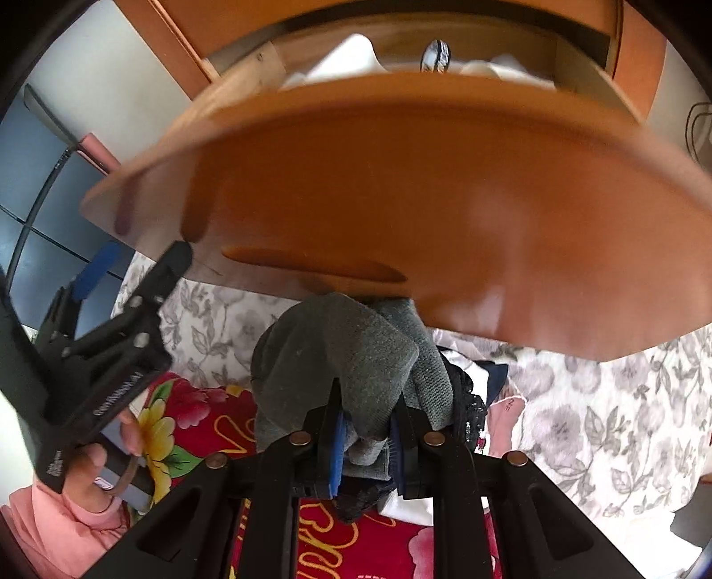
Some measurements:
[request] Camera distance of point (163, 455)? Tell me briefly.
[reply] It's 0.148 meters away.
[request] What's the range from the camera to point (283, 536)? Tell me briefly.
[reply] Around 0.041 meters.
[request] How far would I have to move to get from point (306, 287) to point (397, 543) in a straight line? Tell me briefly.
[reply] My estimate is 0.164 meters.
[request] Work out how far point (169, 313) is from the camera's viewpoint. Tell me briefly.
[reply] Roughly 0.415 meters.
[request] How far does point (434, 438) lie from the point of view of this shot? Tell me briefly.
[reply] Estimated at 0.075 meters.
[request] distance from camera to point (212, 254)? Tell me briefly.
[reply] Estimated at 0.145 meters.
